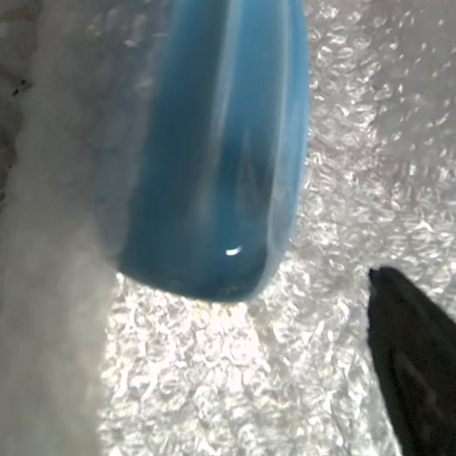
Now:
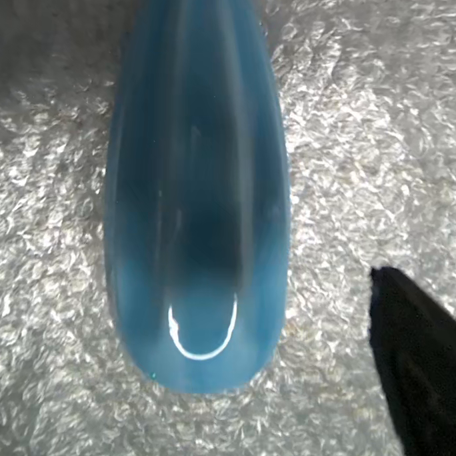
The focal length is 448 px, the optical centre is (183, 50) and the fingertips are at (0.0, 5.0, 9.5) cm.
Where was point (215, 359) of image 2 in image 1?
[239, 258]
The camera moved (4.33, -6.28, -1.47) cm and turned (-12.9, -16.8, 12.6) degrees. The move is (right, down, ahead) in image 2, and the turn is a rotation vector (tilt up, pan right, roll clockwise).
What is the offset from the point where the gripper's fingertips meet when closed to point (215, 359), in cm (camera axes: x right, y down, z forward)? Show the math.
In image 1: (239, 258)
Lens distortion: small
Without the rotation = (239, 258) rotated by (12.9, 16.8, -12.6) degrees = (407, 127)
Disparity in y = 127 − 359 = -232 px
Pixels from centre = 127 − 50 = 77 px
Depth = (focal length × move down − pixels from centre × move ahead) / disparity = (448 × (-6.28) − 77 × (-1.47)) / (-232) = (-2813.44 − (-113.19)) / (-232) = -2700.25 / (-232) = 11.6 cm
Right of the camera ≈ 0.8 cm
Down from the camera ≈ 7.5 cm
Offset = (right, down, depth) − fingertips = (0.8, 7.5, 11.6) − (0.0, 5.0, 9.5) = (0.8, 2.5, 2.1) cm
Would the fingertips close on that exact spot? no
